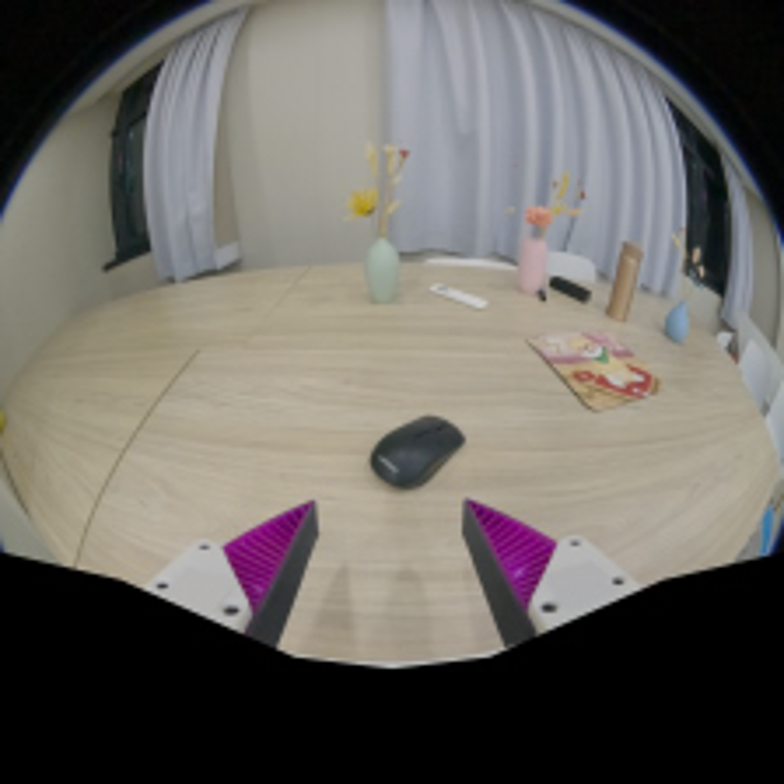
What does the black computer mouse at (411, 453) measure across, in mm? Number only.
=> 55
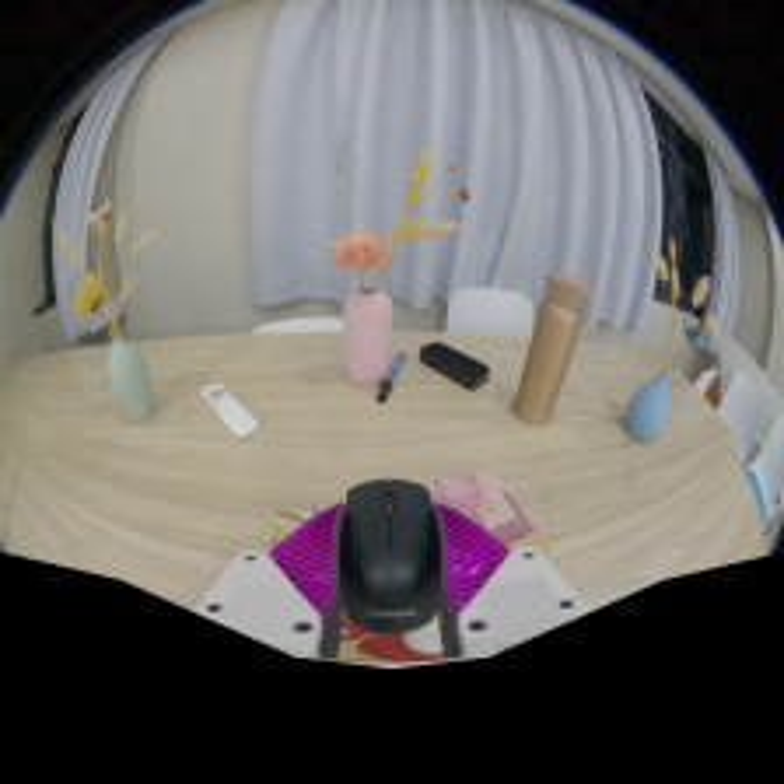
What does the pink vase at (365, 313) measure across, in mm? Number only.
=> 64
